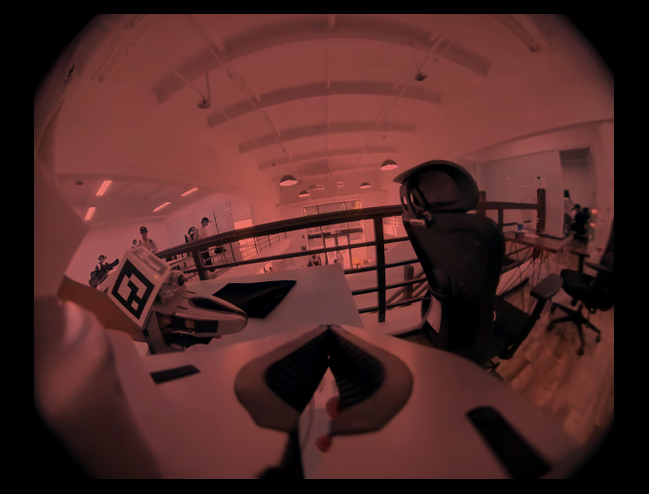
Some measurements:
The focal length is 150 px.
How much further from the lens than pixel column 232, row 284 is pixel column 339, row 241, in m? roughly 6.02 m
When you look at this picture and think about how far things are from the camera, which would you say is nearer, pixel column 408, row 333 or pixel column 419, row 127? pixel column 408, row 333
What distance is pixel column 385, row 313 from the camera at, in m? roughly 1.19 m
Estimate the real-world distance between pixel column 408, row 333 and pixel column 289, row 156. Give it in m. roughly 5.57 m
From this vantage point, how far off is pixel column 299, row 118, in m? roughly 3.14 m
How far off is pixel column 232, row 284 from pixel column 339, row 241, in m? roughly 6.14 m
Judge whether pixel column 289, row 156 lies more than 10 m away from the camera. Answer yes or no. no
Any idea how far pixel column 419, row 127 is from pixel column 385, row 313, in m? roughly 5.34 m
